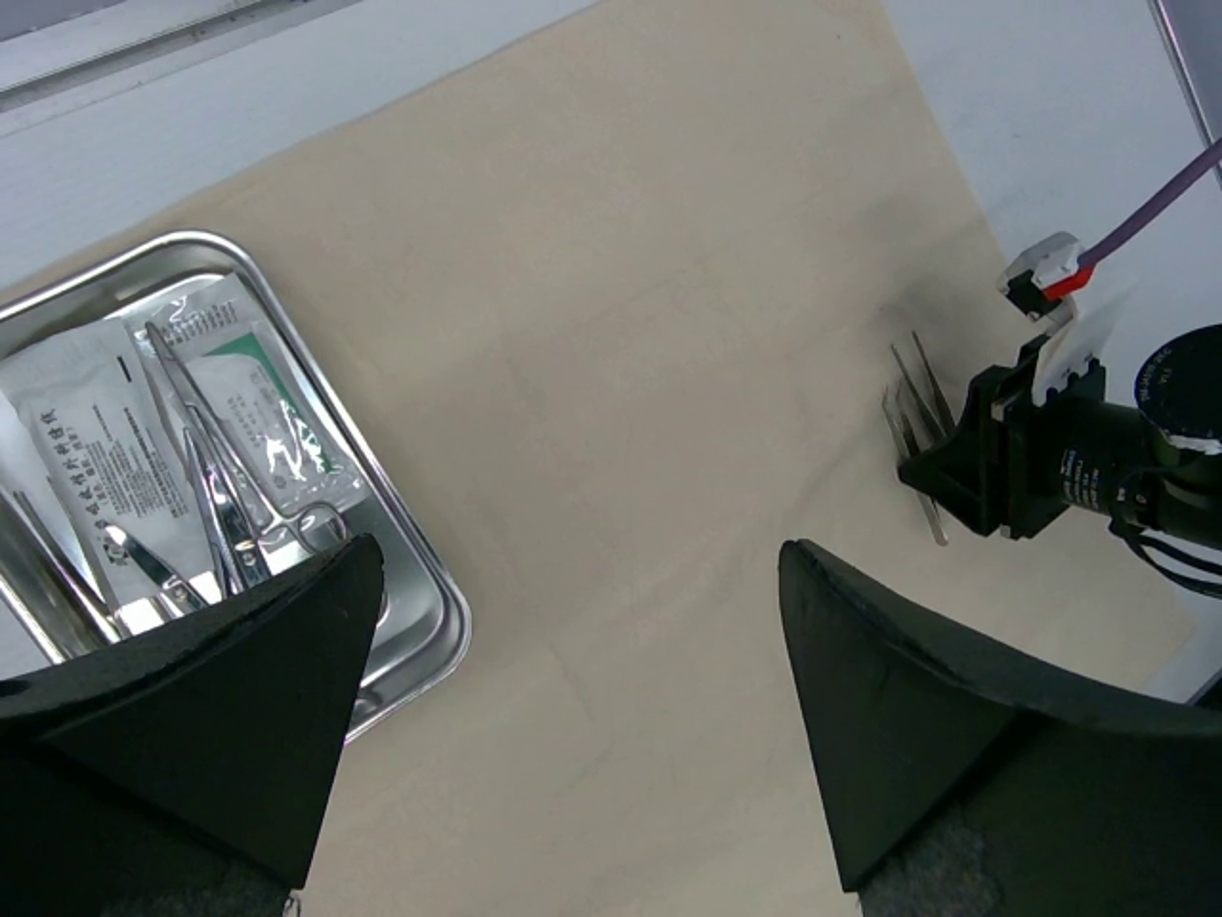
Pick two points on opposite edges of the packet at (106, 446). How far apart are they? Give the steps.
Actual size ≈ 11.2 cm
Edge pixels: (51, 336), (161, 557)
Apparent size = √((161 - 51)² + (557 - 336)²) = 247 px
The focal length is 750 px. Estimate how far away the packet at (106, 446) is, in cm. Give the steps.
Depth = focal length · actual size / apparent size = 750 · 11.2 / 247 = 34.0 cm
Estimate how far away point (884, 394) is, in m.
0.496
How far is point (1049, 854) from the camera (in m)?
0.061
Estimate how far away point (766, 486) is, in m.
0.467
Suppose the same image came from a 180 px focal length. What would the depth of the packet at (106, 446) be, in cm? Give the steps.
Depth = focal length · actual size / apparent size = 180 · 11.2 / 247 = 8.2 cm
